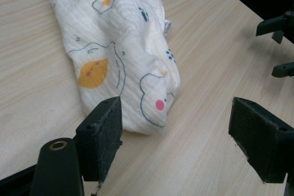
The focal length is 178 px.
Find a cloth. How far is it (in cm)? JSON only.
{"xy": [122, 66], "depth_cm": 14.6}
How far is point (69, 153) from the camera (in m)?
0.061
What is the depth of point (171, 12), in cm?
27.8
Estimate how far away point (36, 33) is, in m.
0.183
